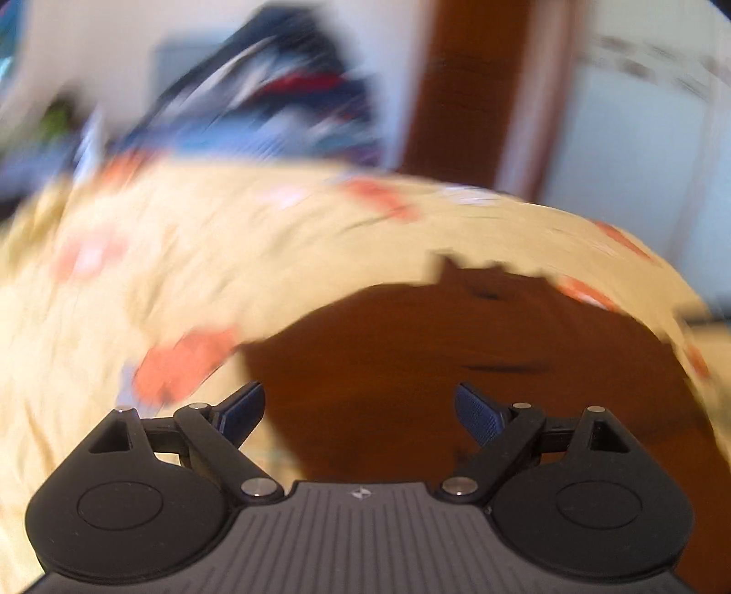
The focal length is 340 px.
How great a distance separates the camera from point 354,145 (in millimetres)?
1810

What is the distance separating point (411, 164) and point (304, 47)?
1.167 meters

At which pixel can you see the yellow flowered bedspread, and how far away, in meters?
(183,274), 0.267 meters

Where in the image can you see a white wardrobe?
[640,137]

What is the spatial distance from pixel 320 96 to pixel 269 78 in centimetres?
30.0

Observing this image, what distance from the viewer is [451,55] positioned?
182.8 centimetres

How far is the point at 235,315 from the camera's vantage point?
0.239 metres

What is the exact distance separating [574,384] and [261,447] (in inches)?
9.21

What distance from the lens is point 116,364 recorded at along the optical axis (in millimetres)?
182

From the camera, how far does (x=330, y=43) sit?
1.425 m

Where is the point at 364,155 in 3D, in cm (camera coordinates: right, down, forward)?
(2.7, -87.5, 188.9)

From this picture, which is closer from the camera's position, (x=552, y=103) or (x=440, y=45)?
(x=552, y=103)

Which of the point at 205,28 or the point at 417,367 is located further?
the point at 205,28

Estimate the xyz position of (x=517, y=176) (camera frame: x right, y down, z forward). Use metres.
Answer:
(1.177, -0.953, 2.245)

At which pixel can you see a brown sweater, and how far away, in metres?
[457,347], 0.246 metres

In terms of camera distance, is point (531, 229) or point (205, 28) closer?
point (531, 229)

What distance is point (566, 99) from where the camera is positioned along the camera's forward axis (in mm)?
1079

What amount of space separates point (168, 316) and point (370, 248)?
21.0 centimetres

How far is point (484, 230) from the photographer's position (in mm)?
456

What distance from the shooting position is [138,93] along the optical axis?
1.622 metres
